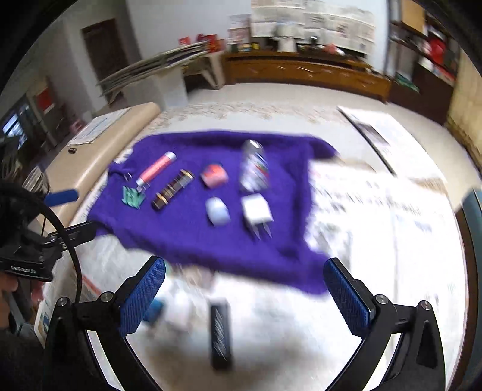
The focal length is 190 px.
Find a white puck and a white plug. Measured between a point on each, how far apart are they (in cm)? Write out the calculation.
White puck: at (217, 212), depth ≈ 22.2 cm
White plug: at (256, 210), depth ≈ 20.9 cm
Gap across the image ≈ 4.6 cm
Depth gap = 22.2 − 20.9 = 1.3 cm
Total distance = √(gap across the image² + depth gap²) = √(4.6² + 1.3²) = 4.8 cm
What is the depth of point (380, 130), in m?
0.34
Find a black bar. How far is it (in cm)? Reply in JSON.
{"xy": [221, 334], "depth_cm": 15.0}
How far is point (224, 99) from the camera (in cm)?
153.1
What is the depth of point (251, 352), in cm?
14.4
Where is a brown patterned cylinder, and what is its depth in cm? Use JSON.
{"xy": [173, 189], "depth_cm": 26.8}
